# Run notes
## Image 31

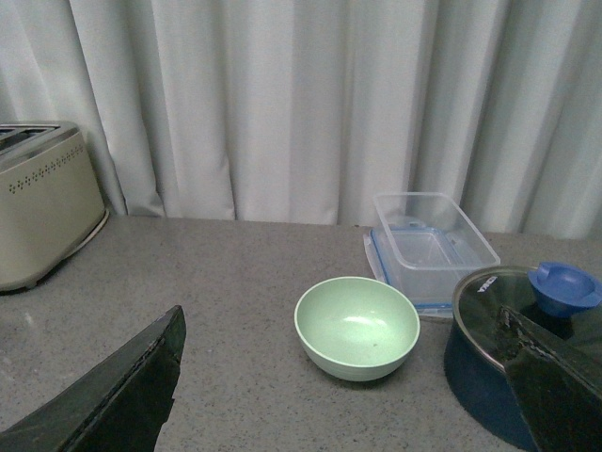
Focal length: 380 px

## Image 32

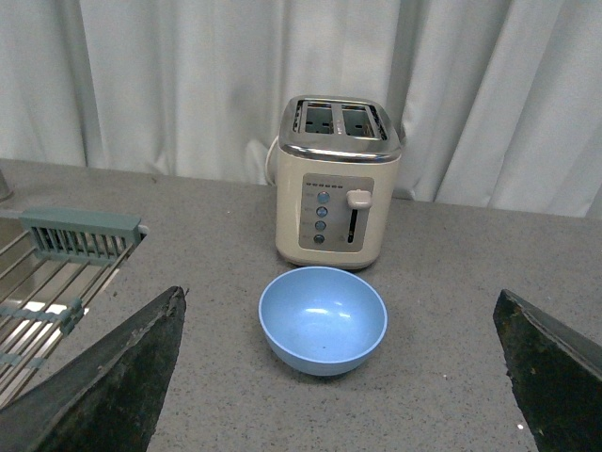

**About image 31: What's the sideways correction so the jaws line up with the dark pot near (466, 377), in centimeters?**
Just about 14.8 cm right.

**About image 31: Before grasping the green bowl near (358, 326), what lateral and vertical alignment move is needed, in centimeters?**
5.9 cm right and 25.4 cm down to line up with the green bowl near (358, 326).

